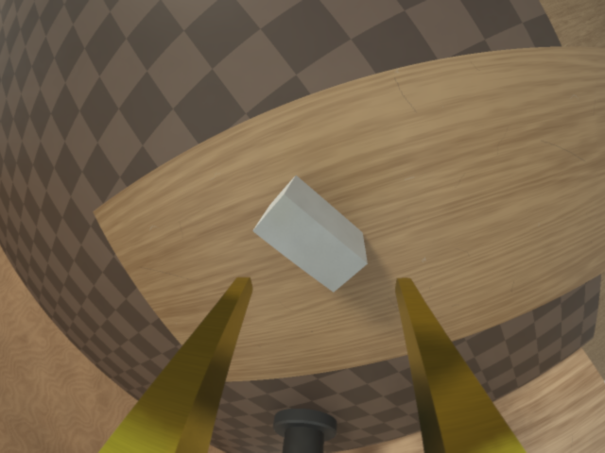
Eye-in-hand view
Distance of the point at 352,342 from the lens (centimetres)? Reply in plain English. The point at 352,342 is at a depth of 23.0 centimetres.
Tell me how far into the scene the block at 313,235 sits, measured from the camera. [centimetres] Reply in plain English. Along the camera's viewing axis, the block at 313,235 is 14.3 centimetres out.
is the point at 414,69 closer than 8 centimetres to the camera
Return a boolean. false
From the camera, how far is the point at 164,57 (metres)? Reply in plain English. Relative to the camera, the point at 164,57 sits at a depth of 0.146 metres.
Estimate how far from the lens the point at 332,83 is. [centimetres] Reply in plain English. The range from the camera to the point at 332,83 is 14.4 centimetres.
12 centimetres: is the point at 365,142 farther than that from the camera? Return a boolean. true
